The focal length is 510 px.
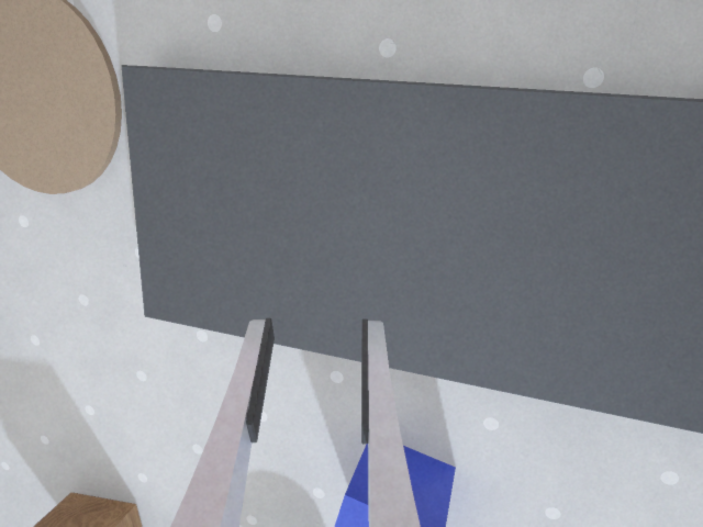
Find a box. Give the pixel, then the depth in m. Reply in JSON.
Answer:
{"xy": [432, 227], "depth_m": 0.184}

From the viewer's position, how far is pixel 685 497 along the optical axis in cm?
20.8

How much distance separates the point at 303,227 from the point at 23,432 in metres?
0.257

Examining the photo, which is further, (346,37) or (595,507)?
(595,507)

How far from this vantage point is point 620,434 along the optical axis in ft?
0.684

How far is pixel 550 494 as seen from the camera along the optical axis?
0.226 metres

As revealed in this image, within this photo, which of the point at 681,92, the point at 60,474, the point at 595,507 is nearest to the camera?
the point at 681,92

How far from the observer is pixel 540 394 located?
0.191 m

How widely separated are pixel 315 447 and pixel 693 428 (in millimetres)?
162

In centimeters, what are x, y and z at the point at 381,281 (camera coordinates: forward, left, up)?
(19.6, -1.2, -0.7)

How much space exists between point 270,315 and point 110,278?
102mm

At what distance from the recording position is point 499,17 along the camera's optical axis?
17.5 centimetres

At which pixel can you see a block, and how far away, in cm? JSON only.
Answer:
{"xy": [425, 489], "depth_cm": 22.0}

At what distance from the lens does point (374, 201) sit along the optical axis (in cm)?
18.7

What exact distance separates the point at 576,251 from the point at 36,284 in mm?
270

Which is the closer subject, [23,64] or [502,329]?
[502,329]

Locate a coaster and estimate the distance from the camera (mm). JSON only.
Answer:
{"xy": [55, 97], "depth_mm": 234}

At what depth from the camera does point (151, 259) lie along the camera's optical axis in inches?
8.90

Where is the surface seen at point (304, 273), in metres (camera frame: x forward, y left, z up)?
(0.205, 0.019, -0.004)

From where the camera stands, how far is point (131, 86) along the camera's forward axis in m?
0.202
